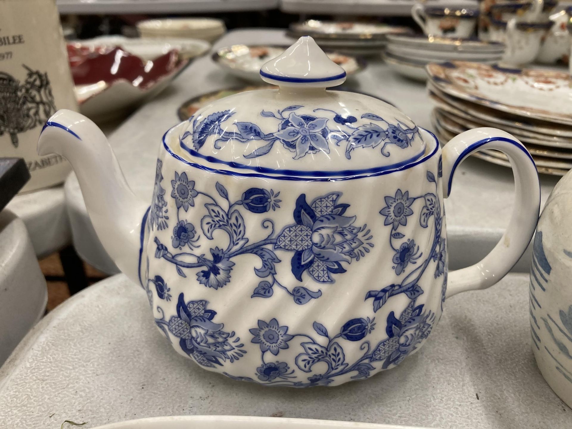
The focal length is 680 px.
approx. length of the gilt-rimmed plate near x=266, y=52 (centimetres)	18.6
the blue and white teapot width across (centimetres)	20.8
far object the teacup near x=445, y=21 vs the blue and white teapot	teacup
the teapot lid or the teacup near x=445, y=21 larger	teapot lid
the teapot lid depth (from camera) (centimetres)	32.0
